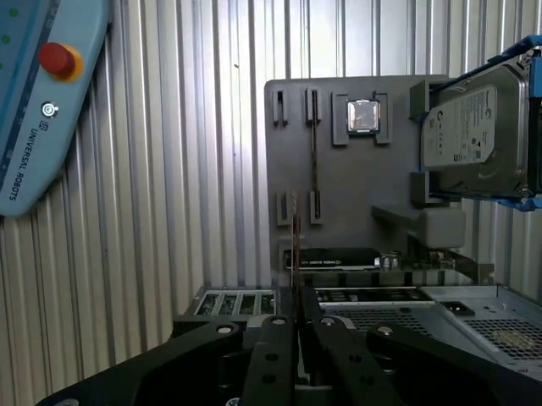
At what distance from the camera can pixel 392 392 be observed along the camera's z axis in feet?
0.235

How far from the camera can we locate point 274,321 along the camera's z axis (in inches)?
4.57

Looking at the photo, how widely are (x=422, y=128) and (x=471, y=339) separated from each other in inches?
8.36

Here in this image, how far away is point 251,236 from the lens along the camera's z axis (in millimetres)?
386

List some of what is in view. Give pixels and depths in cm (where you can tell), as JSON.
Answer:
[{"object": "grey holder tray", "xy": [356, 187], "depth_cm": 37.3}, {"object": "ram", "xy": [295, 249]}]

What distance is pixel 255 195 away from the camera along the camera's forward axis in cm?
38.1

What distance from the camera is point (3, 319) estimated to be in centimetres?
39.5

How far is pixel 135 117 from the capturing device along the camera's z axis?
371 mm

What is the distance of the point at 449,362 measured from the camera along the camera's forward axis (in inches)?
3.52

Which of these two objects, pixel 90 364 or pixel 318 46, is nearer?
pixel 318 46

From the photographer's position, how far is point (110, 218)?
381 millimetres

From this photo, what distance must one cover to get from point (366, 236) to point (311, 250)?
0.080 metres

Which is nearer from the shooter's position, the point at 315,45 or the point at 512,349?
the point at 512,349

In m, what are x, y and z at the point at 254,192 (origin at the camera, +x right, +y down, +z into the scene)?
(-0.020, -0.017, 0.381)

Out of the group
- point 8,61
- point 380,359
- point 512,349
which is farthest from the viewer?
point 8,61

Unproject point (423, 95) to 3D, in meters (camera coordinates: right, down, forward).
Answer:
(0.152, -0.113, 0.334)

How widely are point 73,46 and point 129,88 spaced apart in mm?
63

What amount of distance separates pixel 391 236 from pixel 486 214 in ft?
0.384
